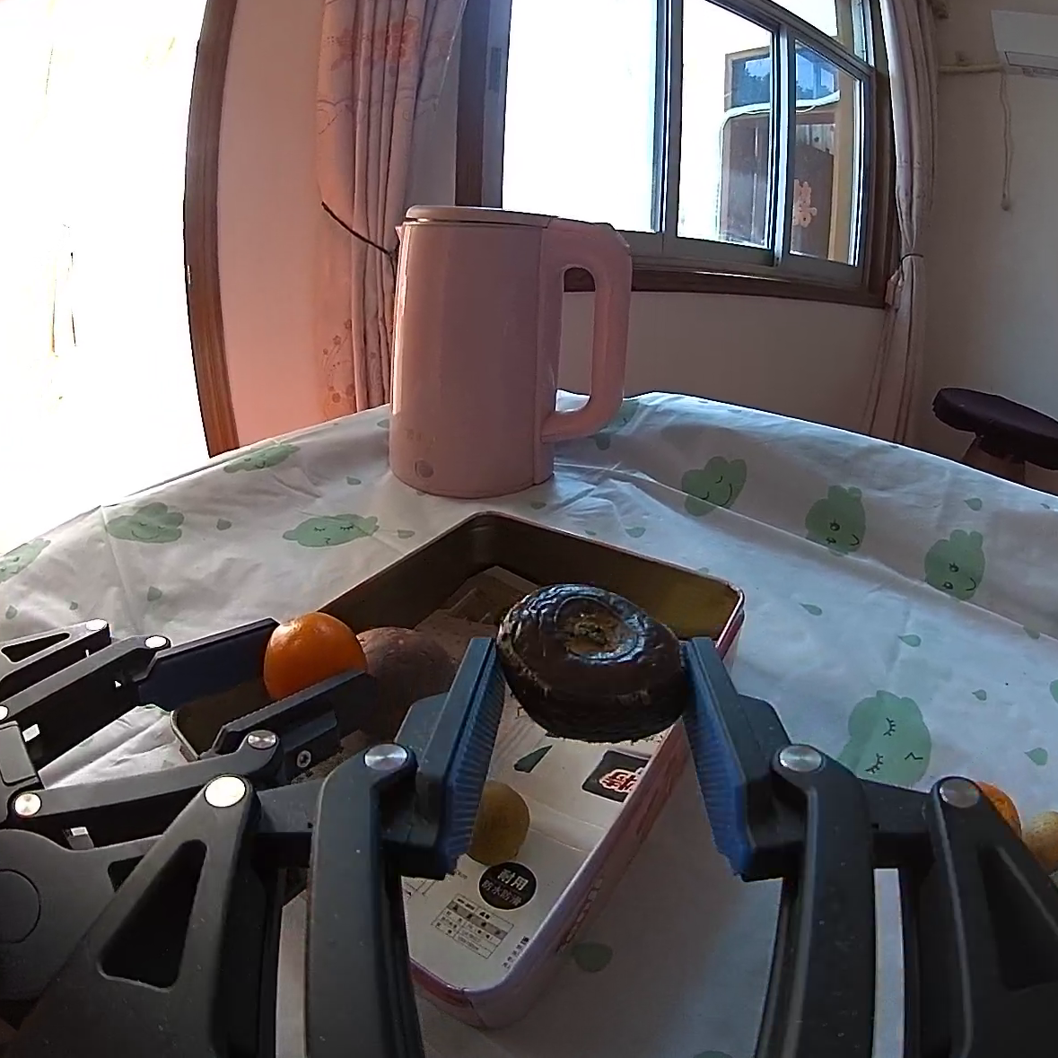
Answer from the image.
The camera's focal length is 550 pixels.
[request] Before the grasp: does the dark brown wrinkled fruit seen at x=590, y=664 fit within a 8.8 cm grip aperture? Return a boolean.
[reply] true
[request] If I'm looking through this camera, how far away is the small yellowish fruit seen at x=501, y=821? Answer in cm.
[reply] 15.7
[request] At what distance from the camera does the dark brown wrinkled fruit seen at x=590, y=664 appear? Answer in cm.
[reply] 10.7
